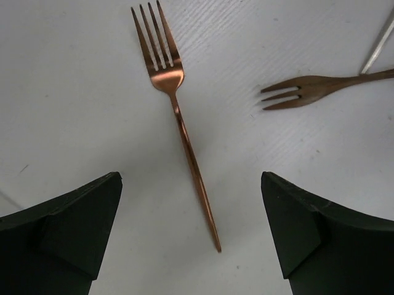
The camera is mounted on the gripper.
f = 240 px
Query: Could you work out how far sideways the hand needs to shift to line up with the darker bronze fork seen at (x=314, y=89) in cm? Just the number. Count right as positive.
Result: +9.9
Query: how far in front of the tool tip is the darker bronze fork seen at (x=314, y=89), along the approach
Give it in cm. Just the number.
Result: 7.9
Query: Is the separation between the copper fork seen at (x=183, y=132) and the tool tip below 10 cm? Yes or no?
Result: Yes.
